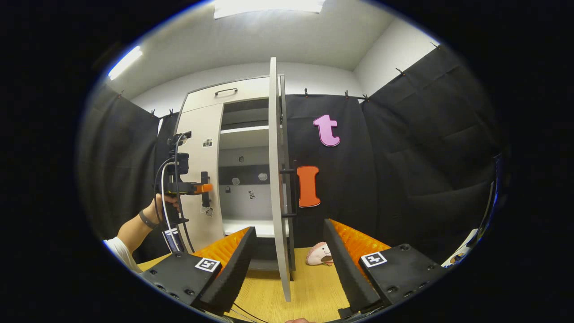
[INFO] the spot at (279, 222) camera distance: 9.5in
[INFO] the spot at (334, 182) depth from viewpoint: 38.8in
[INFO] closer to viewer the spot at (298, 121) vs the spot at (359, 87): the spot at (298, 121)
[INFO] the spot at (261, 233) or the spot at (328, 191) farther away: the spot at (328, 191)
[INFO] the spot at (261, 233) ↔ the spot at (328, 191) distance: 24.8in
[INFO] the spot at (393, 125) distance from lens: 31.7in
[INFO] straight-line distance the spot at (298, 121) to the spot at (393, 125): 29.1in
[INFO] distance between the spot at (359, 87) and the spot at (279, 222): 102.7in
